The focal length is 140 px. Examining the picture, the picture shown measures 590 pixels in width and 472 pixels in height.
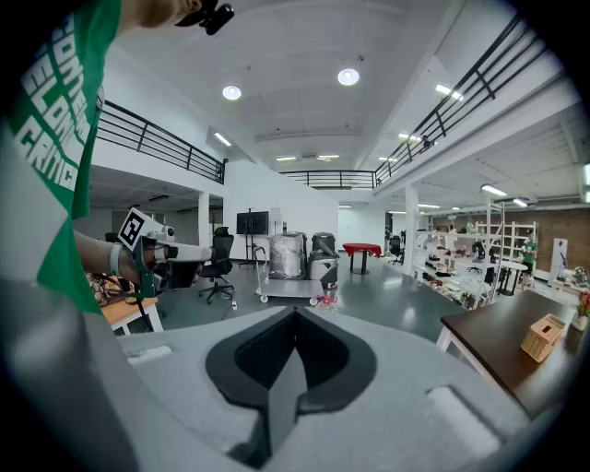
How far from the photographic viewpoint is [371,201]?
5337 millimetres

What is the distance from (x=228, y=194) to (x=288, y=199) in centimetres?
223.6

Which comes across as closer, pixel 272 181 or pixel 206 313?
pixel 206 313

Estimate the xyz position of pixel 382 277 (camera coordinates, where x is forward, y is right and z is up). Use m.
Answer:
(3.095, 2.136, -0.980)

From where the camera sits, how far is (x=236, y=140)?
5194 mm

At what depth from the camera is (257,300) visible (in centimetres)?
217.3

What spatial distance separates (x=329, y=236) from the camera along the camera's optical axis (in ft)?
10.896

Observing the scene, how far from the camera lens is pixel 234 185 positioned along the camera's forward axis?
4.538m

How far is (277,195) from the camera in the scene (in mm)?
4272

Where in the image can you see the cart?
[289, 288]

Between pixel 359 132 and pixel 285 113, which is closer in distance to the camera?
pixel 285 113

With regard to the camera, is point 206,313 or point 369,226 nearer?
point 206,313

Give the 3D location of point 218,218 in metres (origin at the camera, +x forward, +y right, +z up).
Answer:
(6.580, -3.952, 0.989)

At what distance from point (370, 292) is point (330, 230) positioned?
84.78 inches

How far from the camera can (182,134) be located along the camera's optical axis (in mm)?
2705

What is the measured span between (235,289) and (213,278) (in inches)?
20.60

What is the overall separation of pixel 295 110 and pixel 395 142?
208.11 inches

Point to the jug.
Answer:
(331, 296)

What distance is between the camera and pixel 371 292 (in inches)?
93.53
